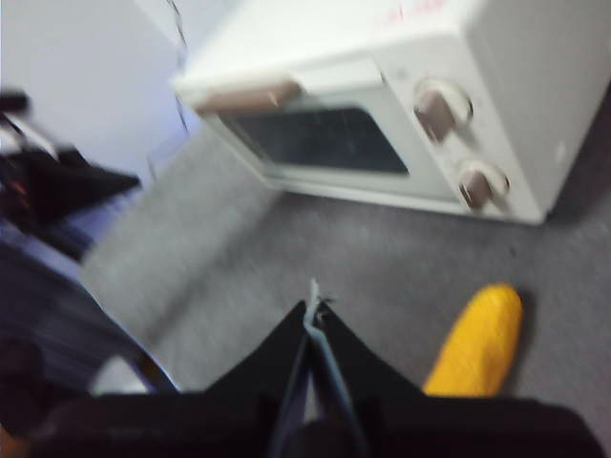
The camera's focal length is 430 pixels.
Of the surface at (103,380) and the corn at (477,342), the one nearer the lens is the corn at (477,342).
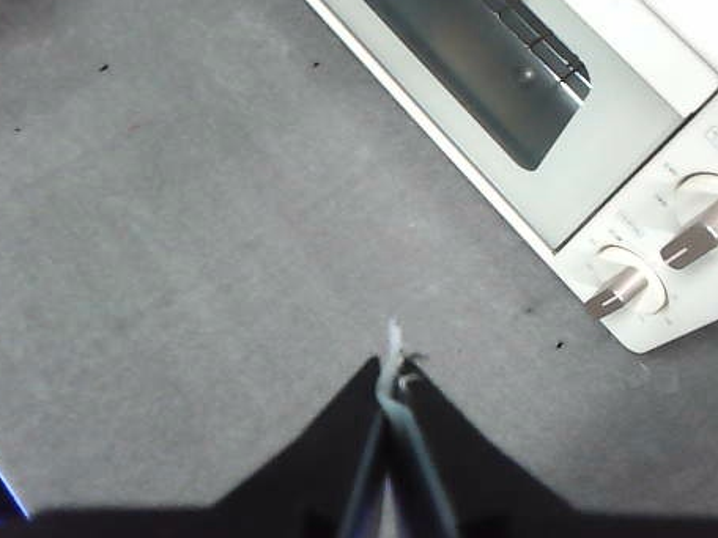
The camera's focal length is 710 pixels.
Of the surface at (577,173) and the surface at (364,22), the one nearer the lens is the surface at (577,173).
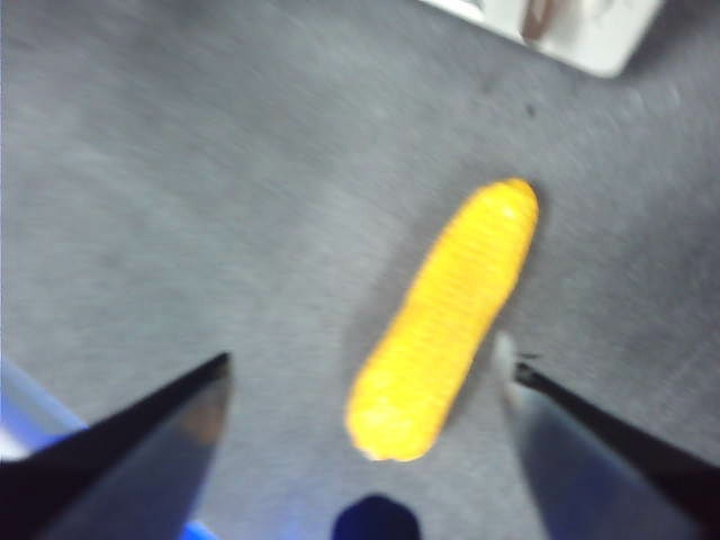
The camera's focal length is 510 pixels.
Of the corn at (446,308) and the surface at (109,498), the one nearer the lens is the surface at (109,498).
